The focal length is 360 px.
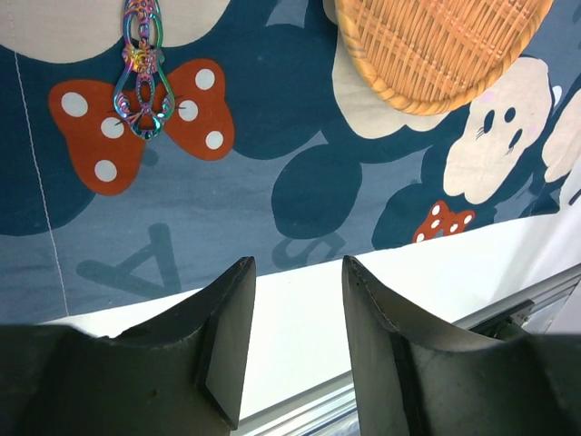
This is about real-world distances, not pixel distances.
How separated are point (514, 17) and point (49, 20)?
25.8cm

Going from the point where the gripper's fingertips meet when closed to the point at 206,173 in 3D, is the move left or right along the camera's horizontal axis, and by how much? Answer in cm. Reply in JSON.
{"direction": "left", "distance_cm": 4.8}

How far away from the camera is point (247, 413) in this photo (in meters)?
0.344

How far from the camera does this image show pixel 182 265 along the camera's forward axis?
21.3 cm

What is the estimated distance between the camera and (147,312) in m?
0.219

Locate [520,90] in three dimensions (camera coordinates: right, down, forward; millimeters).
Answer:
(189, -107, 294)

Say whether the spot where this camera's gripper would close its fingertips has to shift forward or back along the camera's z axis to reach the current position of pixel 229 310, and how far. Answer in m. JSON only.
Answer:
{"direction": "back", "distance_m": 0.053}

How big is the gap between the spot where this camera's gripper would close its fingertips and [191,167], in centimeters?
8.0

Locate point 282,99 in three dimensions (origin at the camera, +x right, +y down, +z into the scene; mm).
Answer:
(-7, -64, 190)

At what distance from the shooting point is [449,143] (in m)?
0.281

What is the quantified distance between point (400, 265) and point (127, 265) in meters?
0.247

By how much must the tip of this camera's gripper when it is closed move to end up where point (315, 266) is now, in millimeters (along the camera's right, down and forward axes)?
(15, 18, 130)

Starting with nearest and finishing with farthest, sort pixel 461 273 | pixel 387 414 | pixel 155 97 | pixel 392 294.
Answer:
pixel 387 414, pixel 392 294, pixel 155 97, pixel 461 273

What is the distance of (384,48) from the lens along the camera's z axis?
0.189 metres

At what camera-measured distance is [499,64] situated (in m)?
0.235

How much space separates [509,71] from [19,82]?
1.018ft

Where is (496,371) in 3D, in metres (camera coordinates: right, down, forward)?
(0.022, 0.017, 0.038)

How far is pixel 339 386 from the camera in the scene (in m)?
0.416

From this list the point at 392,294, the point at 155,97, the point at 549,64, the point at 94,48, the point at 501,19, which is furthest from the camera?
the point at 549,64

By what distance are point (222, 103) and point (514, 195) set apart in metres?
0.348

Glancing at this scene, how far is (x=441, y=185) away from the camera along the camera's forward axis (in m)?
0.308

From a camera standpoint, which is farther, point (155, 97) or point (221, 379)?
point (155, 97)

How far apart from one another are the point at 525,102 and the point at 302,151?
22.5 centimetres

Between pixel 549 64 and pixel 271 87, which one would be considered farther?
pixel 549 64

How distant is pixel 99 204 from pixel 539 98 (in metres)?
0.360

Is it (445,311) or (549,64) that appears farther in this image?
(445,311)

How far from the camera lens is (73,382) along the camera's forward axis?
0.121ft
